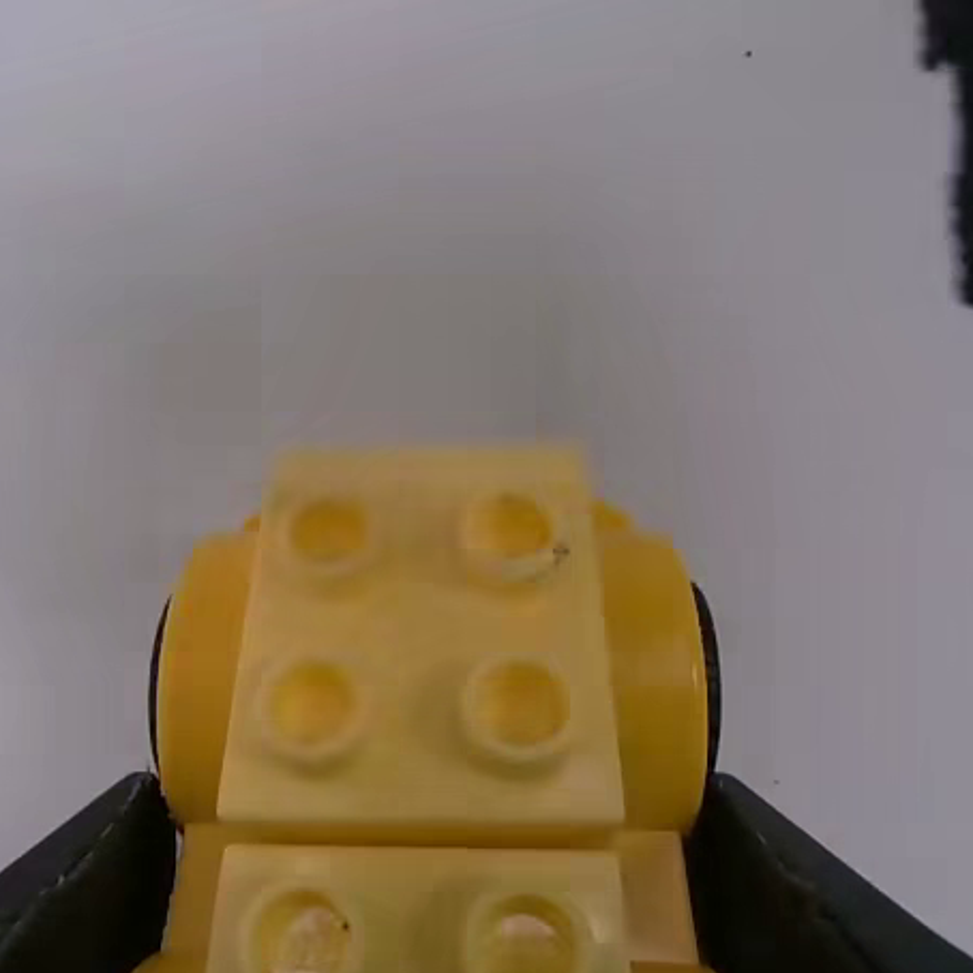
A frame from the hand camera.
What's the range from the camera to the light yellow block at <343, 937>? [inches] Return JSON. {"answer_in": 2.5}
